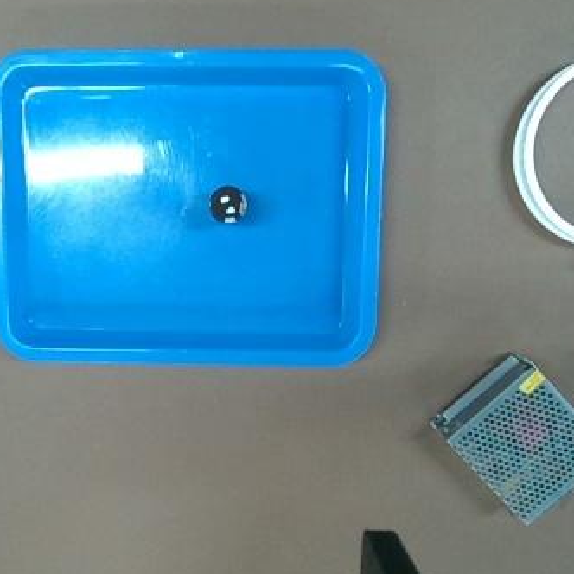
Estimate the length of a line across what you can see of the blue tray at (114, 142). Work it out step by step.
Physical span ≈ 26.2 cm
Edge pixels: (185, 51), (185, 362)
Span in the image = 362 - 51 = 311 px
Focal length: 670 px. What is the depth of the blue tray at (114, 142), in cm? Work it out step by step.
Distance = focal length * physical span / span in the image = 670 * 26.2 / 311 = 56.4 cm
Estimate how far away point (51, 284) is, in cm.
61.0
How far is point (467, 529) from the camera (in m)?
0.633
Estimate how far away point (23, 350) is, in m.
0.592
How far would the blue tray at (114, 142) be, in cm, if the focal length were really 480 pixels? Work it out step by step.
Distance = focal length * physical span / span in the image = 480 * 26.2 / 311 = 40.4 cm
